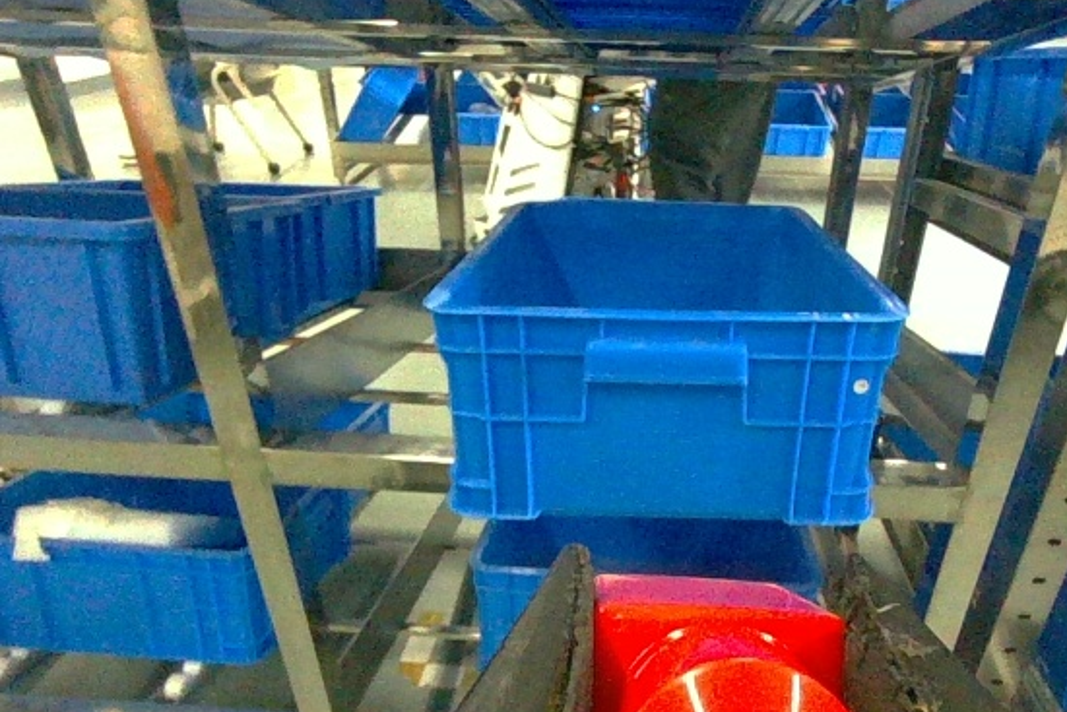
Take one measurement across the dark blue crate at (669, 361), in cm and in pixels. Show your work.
Real size ≈ 29.7 cm
Edges: (446, 357), (888, 365)
Size in pixels = √((888 − 446)² + (365 − 357)²) = 442 px
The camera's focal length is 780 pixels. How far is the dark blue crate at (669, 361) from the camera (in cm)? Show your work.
Depth = focal length × real size ÷ size in pixels = 780 × 29.7 ÷ 442 = 52.4 cm
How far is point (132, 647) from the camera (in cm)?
100.1
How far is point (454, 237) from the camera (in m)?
1.315
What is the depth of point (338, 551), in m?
1.215
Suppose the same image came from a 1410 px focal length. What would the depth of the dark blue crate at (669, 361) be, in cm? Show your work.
Depth = focal length × real size ÷ size in pixels = 1410 × 29.7 ÷ 442 = 94.7 cm
